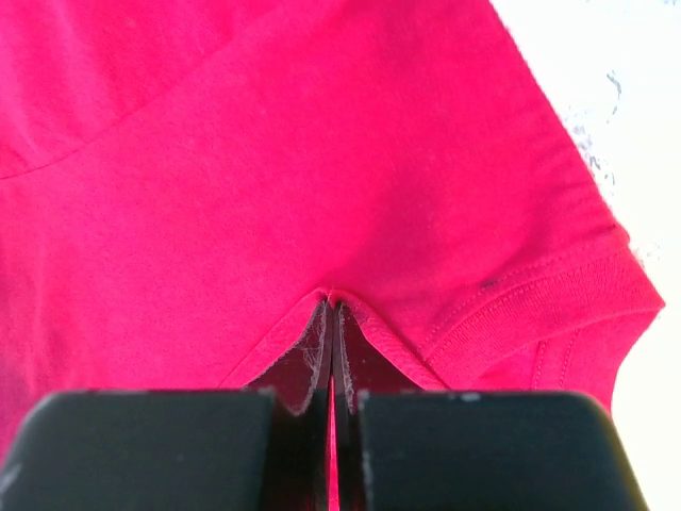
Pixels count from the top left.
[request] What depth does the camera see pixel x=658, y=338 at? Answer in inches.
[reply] Roughly 5.5 inches from the viewpoint.
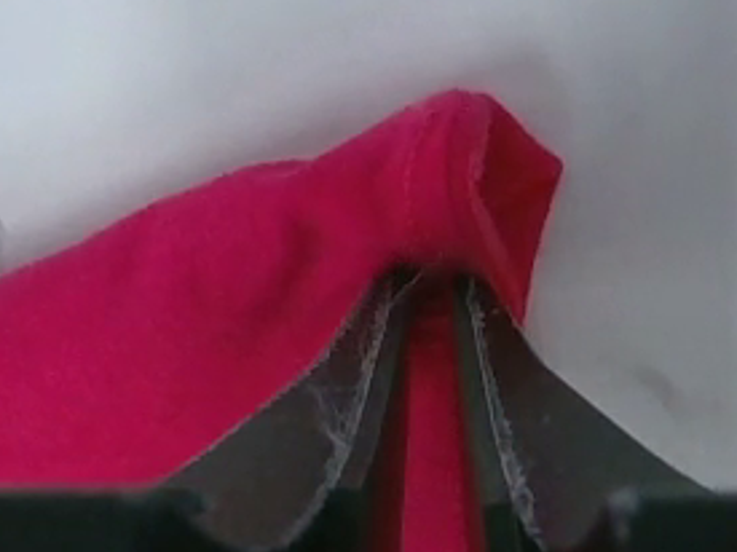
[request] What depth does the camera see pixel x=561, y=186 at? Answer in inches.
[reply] Roughly 5.9 inches from the viewpoint.
